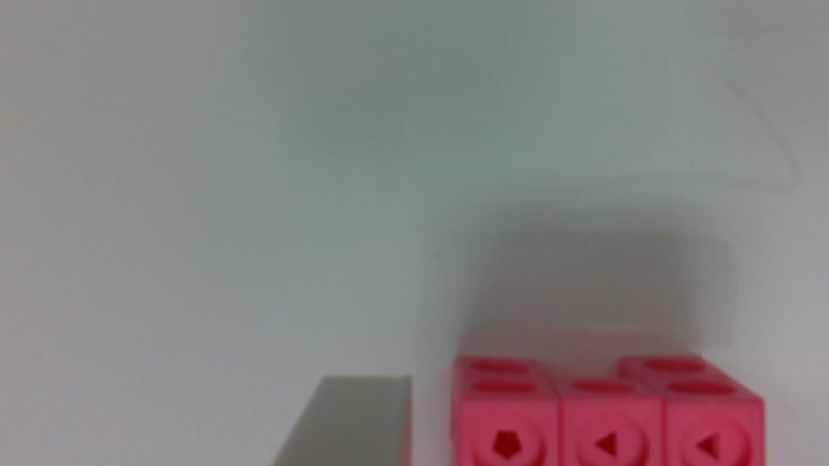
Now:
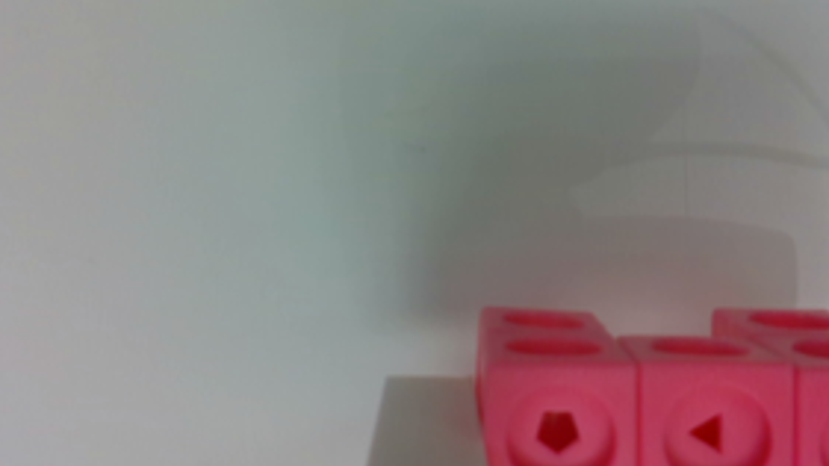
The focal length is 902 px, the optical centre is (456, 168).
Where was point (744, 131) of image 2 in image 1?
[661, 233]
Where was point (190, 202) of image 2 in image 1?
[245, 288]
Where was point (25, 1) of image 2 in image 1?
[125, 140]
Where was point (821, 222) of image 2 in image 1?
[720, 302]
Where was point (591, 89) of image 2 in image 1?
[545, 202]
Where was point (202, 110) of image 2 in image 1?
[254, 219]
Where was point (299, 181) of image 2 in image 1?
[326, 272]
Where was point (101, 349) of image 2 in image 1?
[179, 399]
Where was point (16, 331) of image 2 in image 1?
[115, 386]
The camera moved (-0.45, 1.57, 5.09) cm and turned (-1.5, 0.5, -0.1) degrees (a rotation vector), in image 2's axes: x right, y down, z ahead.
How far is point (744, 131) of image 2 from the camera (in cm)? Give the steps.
In image 1: (661, 233)
Lens distortion: small
Corrected for the turn = (661, 233) rotated by (1.5, -0.5, 0.1) degrees = (652, 210)
Shift in x = 652 − 744 = -92 px
Pixels from centre = 652 − 456 = 196 px
Depth = (focal length × move right − pixels from centre × move ahead) / shift = (902 × (-0.45) − 196 × 5.09) / (-92) = (-405.9 − 997.64) / (-92) = -1403.54 / (-92) = 15.3 cm
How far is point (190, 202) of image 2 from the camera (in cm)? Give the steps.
In image 1: (245, 288)
Lens distortion: small
Corrected for the turn = (245, 288) rotated by (1.5, -0.5, 0.1) degrees = (237, 264)
Shift in y = 264 − 202 = 62 px
Pixels from centre = 264 − 168 = 96 px
Depth = (focal length × move down − pixels from centre × move ahead) / shift = (902 × 1.57 − 96 × 5.09) / 62 = (1416.14 − 488.64) / 62 = 927.5 / 62 = 15.0 cm
